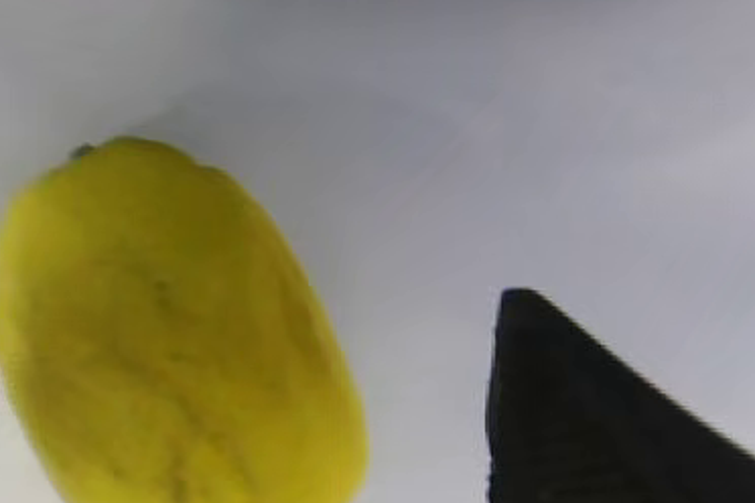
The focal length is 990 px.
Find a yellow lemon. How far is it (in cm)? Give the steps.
Location: (183, 390)
Edges: (35, 443), (315, 299)
Size in pixels = sqrt((315 - 35)^2 + (443 - 299)^2) = 315 px
Physical size: about 4.2 cm
Distance = focal length * physical size / size in pixels = 990 * 4.2 / 315 = 13.2 cm
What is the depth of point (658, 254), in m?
0.210
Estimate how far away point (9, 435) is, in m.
0.164
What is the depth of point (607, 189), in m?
0.207
